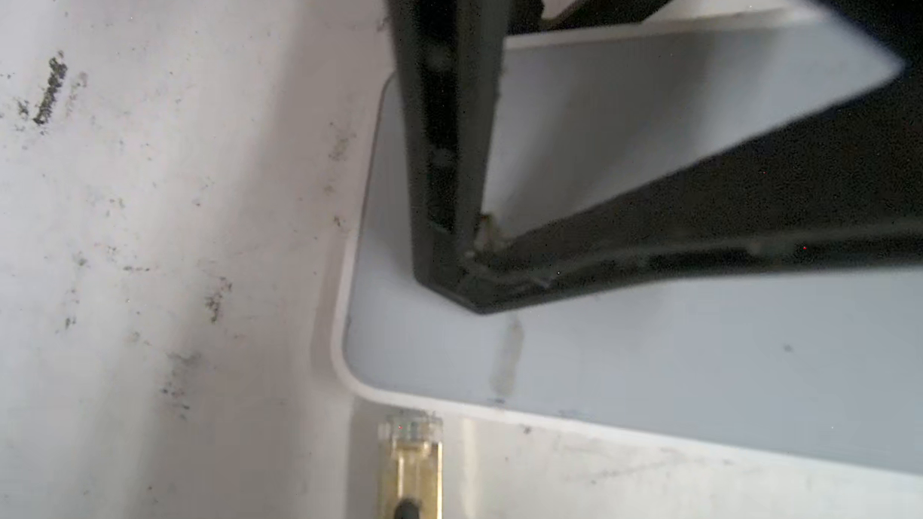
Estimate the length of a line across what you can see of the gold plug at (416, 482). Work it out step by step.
True size ≈ 1.1 cm
Opposite edges: (379, 482), (441, 482)
Size in the image = 441 - 379 = 62 px
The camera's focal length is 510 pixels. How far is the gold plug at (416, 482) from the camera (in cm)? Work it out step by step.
Depth = focal length × true size / size in the image = 510 × 1.1 / 62 = 9.0 cm
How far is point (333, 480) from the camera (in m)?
0.12
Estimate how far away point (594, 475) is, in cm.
9.9
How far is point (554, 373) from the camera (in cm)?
9.0
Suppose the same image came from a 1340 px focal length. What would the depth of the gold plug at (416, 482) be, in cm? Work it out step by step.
Depth = focal length × true size / size in the image = 1340 × 1.1 / 62 = 23.8 cm
